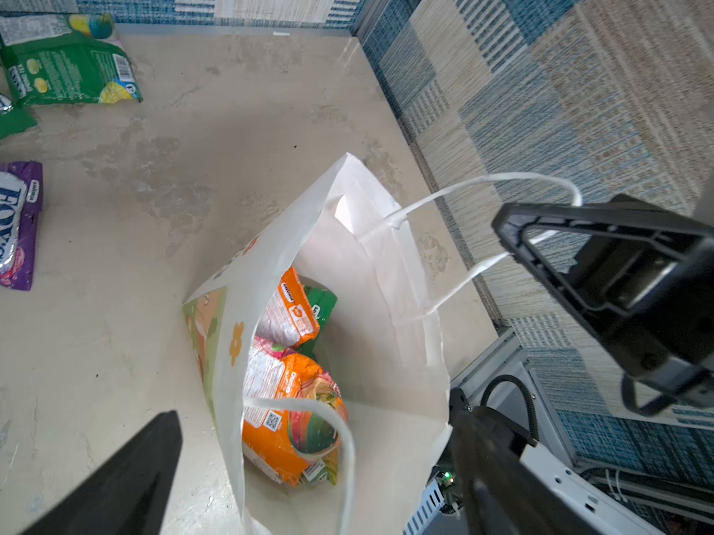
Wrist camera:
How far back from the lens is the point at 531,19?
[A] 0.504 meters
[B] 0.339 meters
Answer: [A] 0.504 meters
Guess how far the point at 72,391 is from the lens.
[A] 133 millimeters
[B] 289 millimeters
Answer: [B] 289 millimeters
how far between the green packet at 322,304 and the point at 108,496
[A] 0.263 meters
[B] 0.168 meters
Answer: [A] 0.263 meters
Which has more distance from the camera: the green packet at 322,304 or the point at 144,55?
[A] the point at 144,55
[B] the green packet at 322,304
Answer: [A] the point at 144,55
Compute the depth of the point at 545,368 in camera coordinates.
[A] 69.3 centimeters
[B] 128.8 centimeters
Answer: [A] 69.3 centimeters
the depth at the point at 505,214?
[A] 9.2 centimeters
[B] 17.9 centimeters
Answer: [B] 17.9 centimeters
